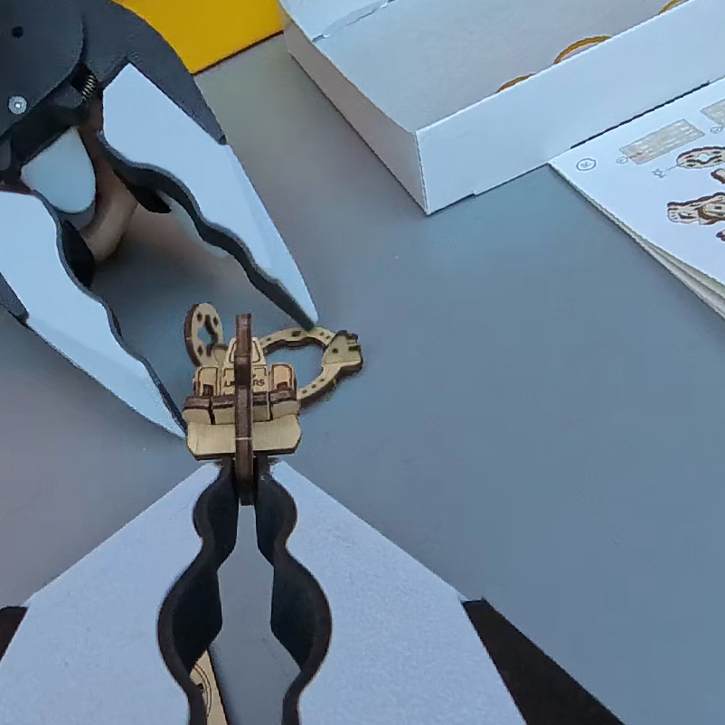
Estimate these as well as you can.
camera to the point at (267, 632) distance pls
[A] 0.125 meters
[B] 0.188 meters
B
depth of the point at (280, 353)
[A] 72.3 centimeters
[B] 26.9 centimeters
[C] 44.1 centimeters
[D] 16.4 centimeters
B
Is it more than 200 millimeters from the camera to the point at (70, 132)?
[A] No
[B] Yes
B
